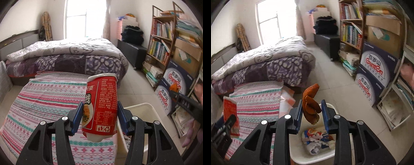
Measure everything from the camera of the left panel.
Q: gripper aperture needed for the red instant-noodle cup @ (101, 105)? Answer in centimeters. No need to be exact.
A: 5cm
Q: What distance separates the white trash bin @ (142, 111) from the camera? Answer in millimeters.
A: 370mm
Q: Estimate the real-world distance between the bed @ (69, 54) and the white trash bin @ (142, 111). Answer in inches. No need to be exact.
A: 27in
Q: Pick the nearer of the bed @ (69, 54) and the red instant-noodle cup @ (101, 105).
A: The red instant-noodle cup
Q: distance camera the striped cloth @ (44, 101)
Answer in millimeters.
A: 324mm
